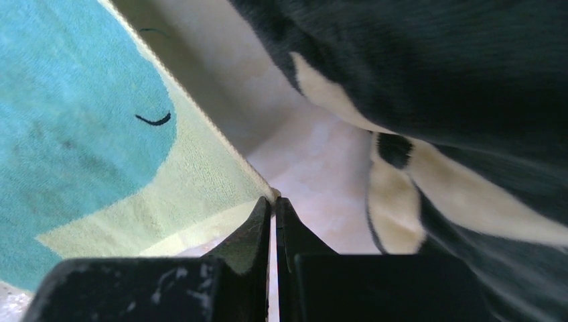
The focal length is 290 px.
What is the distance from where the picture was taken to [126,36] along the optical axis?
0.159 metres

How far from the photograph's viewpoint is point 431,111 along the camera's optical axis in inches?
3.73

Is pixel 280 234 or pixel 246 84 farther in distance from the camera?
pixel 246 84

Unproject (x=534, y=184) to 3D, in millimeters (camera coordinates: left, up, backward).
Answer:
(-75, -6, -86)

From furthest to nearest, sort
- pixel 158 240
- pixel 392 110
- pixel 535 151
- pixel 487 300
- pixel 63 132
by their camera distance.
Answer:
pixel 158 240 > pixel 63 132 > pixel 487 300 > pixel 392 110 > pixel 535 151

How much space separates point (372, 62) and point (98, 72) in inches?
5.99

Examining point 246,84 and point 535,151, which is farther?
point 246,84

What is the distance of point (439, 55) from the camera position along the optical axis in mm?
79

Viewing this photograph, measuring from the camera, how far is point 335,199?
9.66 inches

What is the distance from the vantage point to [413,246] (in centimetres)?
17.9

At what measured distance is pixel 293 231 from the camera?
0.318 ft

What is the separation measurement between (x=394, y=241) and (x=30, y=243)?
249 millimetres

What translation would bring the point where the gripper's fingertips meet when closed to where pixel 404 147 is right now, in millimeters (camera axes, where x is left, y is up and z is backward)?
(-67, 29, -3)

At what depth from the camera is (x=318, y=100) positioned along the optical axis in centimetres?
14.9

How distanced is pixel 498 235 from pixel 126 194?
0.670 feet

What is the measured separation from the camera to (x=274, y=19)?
121 mm

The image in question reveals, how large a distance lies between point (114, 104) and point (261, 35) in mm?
98

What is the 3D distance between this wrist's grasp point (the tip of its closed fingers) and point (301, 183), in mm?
87

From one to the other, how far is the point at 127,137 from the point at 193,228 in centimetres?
7.0

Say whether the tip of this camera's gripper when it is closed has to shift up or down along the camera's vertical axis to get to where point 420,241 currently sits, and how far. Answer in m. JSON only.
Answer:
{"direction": "down", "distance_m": 0.027}

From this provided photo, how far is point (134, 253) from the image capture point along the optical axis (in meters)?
0.200

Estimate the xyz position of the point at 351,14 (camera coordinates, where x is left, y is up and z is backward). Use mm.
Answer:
(-20, 45, -87)

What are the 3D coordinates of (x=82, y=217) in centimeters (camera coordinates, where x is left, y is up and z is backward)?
(13.8, -3.7, -19.6)

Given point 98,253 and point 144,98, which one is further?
point 98,253

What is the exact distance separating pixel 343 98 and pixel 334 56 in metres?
0.020

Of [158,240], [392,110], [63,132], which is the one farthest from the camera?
[158,240]

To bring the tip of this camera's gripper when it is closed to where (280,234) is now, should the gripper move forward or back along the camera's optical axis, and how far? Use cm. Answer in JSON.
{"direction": "back", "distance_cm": 5.3}
